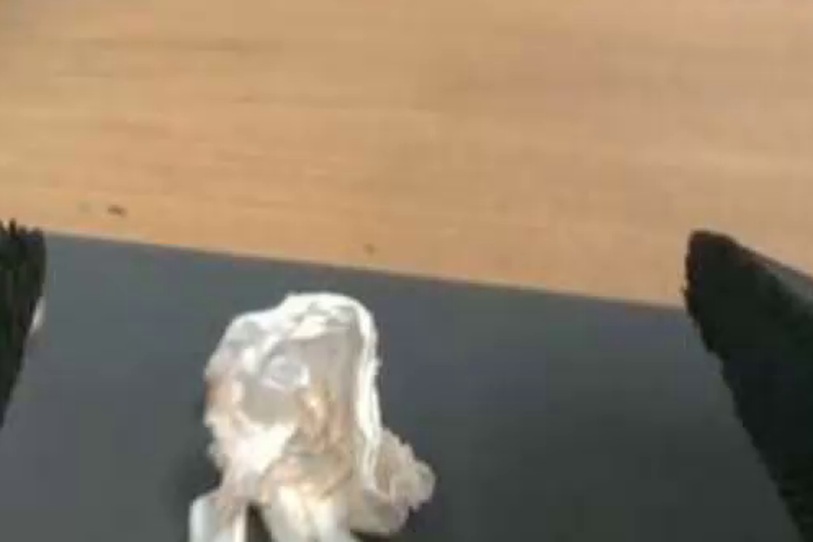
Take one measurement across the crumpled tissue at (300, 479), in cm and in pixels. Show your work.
Real size ≈ 6.3 cm
Endpoints: (188, 523), (403, 440)
Size in the image = √((403 - 188)² + (523 - 440)²) = 230 px
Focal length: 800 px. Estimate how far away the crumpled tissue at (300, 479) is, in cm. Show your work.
Distance from the camera = focal length · real size / size in the image = 800 · 6.3 / 230 = 21.9 cm
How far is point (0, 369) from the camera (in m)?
0.109
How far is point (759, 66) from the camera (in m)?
0.411
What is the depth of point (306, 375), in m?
0.206
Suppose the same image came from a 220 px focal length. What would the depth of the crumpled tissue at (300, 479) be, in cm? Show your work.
Distance from the camera = focal length · real size / size in the image = 220 · 6.3 / 230 = 6.0 cm
